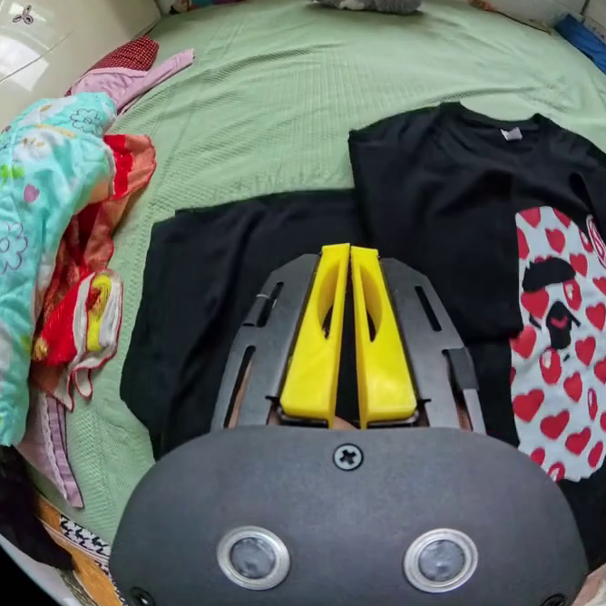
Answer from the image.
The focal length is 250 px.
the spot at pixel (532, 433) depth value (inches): 7.7
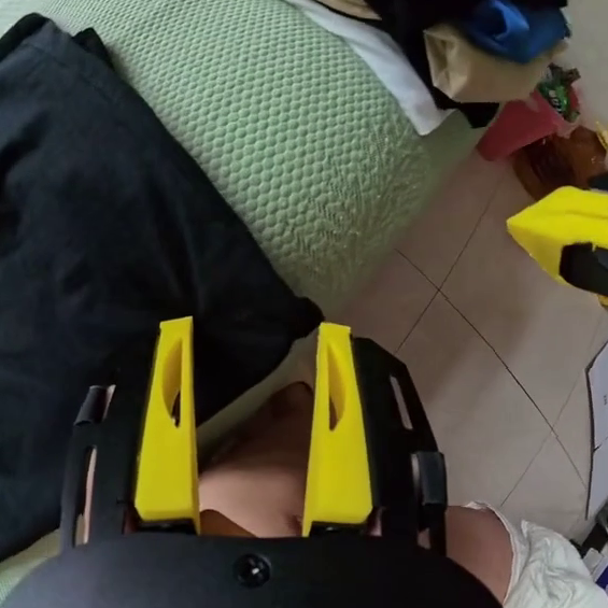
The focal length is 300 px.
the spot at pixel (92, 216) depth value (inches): 6.6
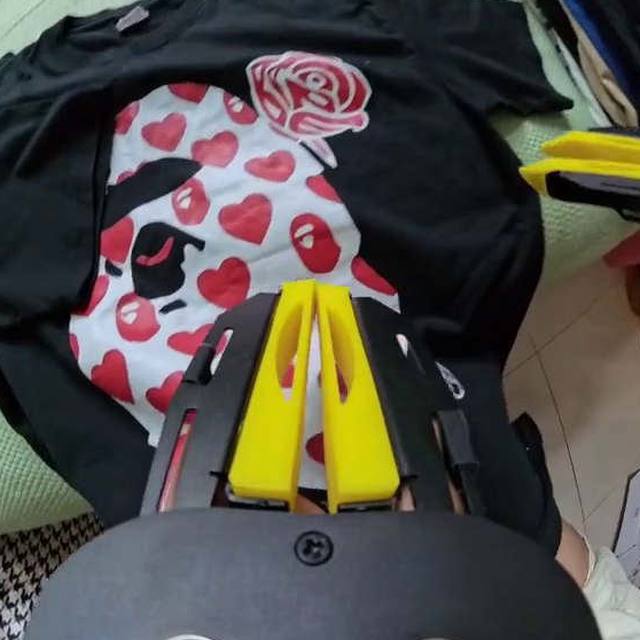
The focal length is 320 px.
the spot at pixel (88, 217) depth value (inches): 9.2
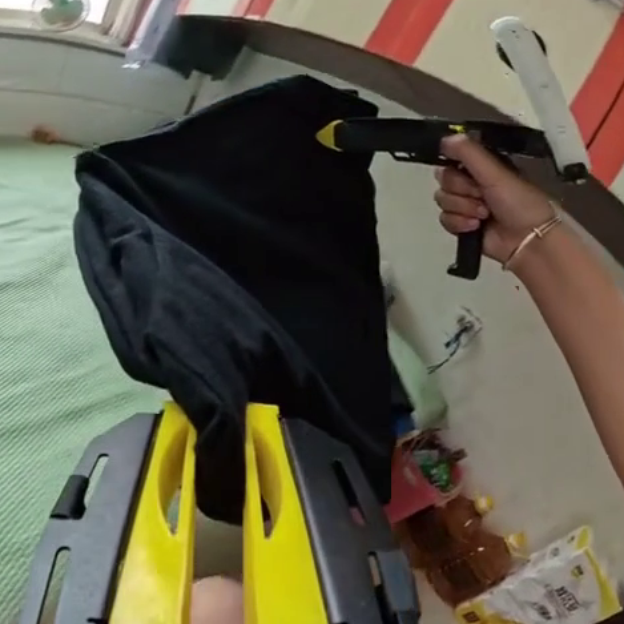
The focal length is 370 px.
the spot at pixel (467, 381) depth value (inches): 50.6
